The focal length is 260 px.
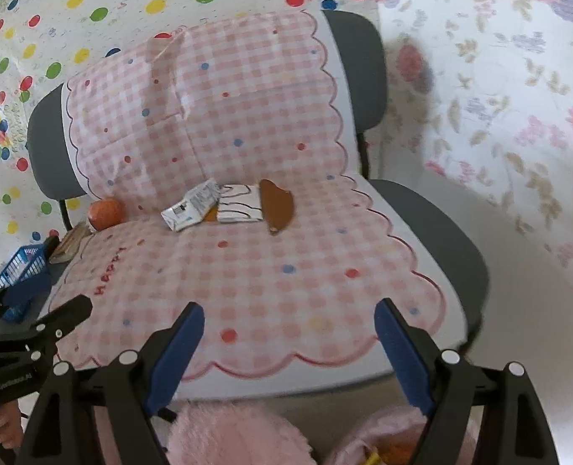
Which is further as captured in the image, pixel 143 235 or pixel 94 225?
pixel 94 225

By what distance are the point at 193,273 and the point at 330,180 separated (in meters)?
0.309

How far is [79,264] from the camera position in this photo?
356 millimetres

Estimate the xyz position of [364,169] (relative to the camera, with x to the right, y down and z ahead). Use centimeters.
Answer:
(15.8, -12.8, 49.8)

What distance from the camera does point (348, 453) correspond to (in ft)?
0.818

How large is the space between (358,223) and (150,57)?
46.1cm

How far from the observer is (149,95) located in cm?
36.5

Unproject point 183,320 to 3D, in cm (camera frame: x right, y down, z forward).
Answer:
(-4.1, 3.5, 9.3)

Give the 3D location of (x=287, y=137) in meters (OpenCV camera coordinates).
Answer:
(0.001, -0.175, 0.452)

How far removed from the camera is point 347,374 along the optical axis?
0.197 metres

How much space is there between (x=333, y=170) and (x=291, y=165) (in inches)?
3.21

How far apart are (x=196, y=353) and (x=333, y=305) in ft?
0.467

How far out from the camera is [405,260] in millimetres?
279

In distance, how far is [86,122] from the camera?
370mm

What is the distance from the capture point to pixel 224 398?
7.66 inches

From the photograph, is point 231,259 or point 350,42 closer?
point 231,259

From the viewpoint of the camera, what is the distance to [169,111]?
392mm

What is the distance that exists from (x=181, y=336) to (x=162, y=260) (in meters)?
0.269

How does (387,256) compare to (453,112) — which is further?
(453,112)

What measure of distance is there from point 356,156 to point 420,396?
47.0cm

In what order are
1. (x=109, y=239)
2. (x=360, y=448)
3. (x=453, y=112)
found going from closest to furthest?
1. (x=360, y=448)
2. (x=109, y=239)
3. (x=453, y=112)

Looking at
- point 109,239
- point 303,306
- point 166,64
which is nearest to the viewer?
point 303,306

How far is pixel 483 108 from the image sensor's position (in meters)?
0.365
